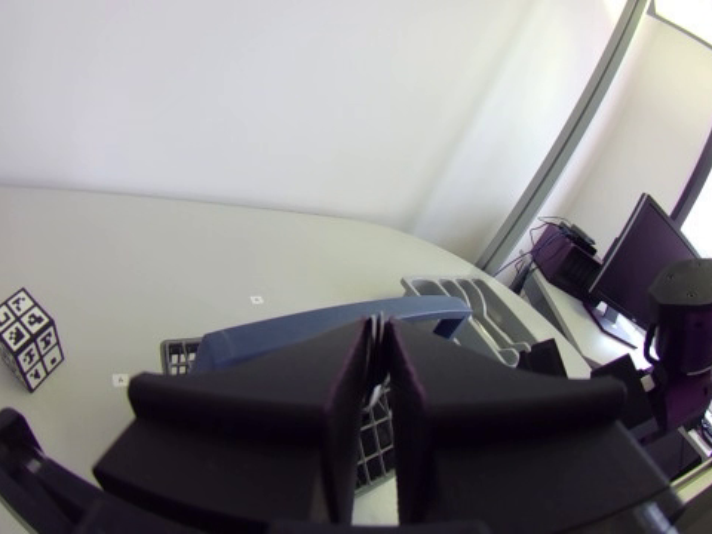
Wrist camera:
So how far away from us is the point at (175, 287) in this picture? 16.0 inches
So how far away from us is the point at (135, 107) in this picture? 16.7 inches
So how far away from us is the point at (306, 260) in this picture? 24.0 inches
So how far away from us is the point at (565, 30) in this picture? 31.2 inches
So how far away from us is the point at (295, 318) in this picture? 6.3 inches
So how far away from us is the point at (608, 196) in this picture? 66.5 inches
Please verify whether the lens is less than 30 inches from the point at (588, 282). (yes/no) No
